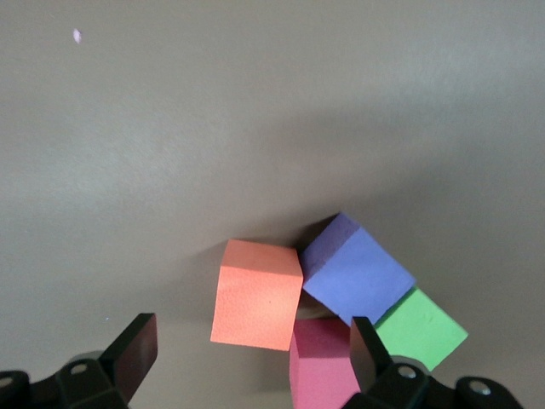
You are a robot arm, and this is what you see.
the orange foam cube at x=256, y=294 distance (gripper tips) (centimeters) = 7
